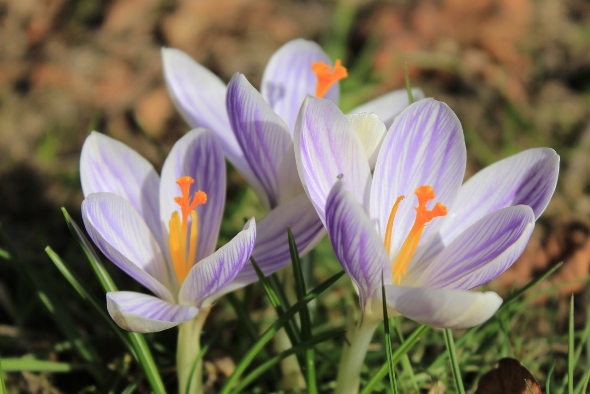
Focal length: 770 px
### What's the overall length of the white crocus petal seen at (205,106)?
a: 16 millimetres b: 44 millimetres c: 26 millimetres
b: 44 millimetres

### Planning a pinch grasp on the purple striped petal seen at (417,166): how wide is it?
18 millimetres

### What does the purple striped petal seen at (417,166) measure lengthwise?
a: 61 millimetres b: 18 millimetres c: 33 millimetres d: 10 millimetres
c: 33 millimetres

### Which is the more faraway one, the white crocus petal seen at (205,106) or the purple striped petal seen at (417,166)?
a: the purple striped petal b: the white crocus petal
b: the white crocus petal

